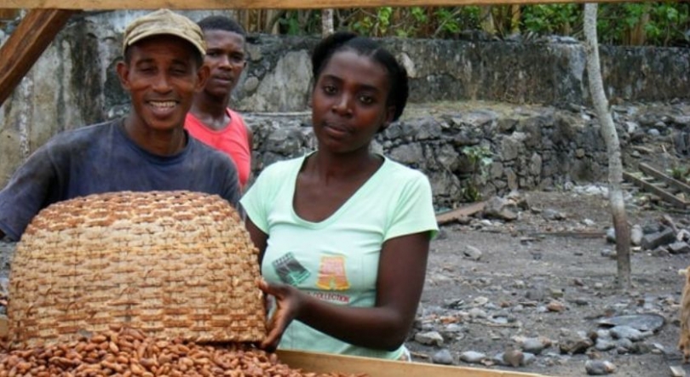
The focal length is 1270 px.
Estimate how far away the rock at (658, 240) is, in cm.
1009.4
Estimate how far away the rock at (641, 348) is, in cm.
648.4
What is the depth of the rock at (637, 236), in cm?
1035.2
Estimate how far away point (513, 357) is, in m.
6.172
